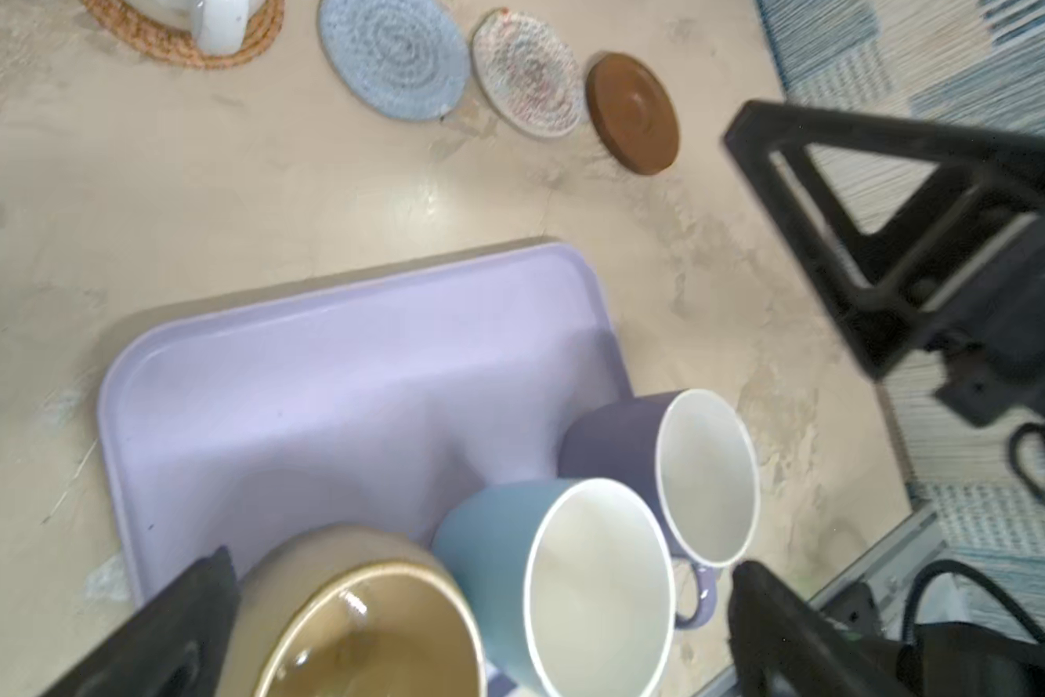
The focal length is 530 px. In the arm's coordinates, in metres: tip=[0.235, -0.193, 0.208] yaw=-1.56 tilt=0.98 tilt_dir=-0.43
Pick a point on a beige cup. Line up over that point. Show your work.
Beige cup: pixel (349, 693)
Spot straight below the gripper: (291, 557)
Offset right in the picture ≈ 0.041 m
Offset up in the picture ≈ -0.052 m
Picture right, in the arm's axes = (cos(yaw), sin(yaw)) = (cos(-1.56), sin(-1.56)) = (0.011, -1.000)
Picture up, in the arm's axes = (-sin(yaw), cos(yaw)) = (1.000, 0.011)
Move = offset right × picture right + offset up × picture up = 0.041 × (0.011, -1.000) + (-0.052) × (1.000, 0.011) = (-0.052, -0.042) m
Target = tip + move = (0.235, -0.193) + (-0.052, -0.042) = (0.183, -0.235) m
Distance to move = √((-0.052)² + (-0.042)²) = 0.067 m
Lined up before moving (within 0.02 m)? 0.067 ≥ 0.02, so no
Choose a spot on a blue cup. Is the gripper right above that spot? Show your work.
Blue cup: pixel (511, 536)
Spot straight below the gripper: (291, 557)
Offset right in the picture ≈ 0.083 m
Offset up in the picture ≈ 0.005 m
Picture right, in the arm's axes = (cos(yaw), sin(yaw)) = (cos(-1.56), sin(-1.56)) = (0.011, -1.000)
Picture up, in the arm's axes = (-sin(yaw), cos(yaw)) = (1.000, 0.011)
Move = offset right × picture right + offset up × picture up = 0.083 × (0.011, -1.000) + 0.005 × (1.000, 0.011) = (0.006, -0.083) m
Target = tip + move = (0.235, -0.193) + (0.006, -0.083) = (0.241, -0.276) m
Distance to move = √(0.006² + (-0.083)²) = 0.083 m
Lined up (within 0.02 m)? 0.083 ≥ 0.02, so no
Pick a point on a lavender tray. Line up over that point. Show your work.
Lavender tray: pixel (355, 402)
Spot straight below the gripper: (291, 557)
Offset right in the picture ≈ 0.041 m
Offset up in the picture ≈ 0.067 m
Picture right, in the arm's axes = (cos(yaw), sin(yaw)) = (cos(-1.56), sin(-1.56)) = (0.011, -1.000)
Picture up, in the arm's axes = (-sin(yaw), cos(yaw)) = (1.000, 0.011)
Move = offset right × picture right + offset up × picture up = 0.041 × (0.011, -1.000) + 0.067 × (1.000, 0.011) = (0.067, -0.040) m
Target = tip + move = (0.235, -0.193) + (0.067, -0.040) = (0.302, -0.233) m
Distance to move = √(0.067² + (-0.040)²) = 0.078 m
Lined up before moving (within 0.02 m)? 0.078 ≥ 0.02, so no
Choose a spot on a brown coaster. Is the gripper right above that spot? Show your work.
Brown coaster: pixel (151, 37)
Spot straight below the gripper: (291, 557)
Offset right in the picture ≈ -0.087 m
Offset up in the picture ≈ 0.229 m
Picture right, in the arm's axes = (cos(yaw), sin(yaw)) = (cos(-1.56), sin(-1.56)) = (0.011, -1.000)
Picture up, in the arm's axes = (-sin(yaw), cos(yaw)) = (1.000, 0.011)
Move = offset right × picture right + offset up × picture up = -0.087 × (0.011, -1.000) + 0.229 × (1.000, 0.011) = (0.228, 0.090) m
Target = tip + move = (0.235, -0.193) + (0.228, 0.090) = (0.463, -0.103) m
Distance to move = √(0.228² + 0.090²) = 0.245 m
Lined up (within 0.02 m)? 0.245 ≥ 0.02, so no
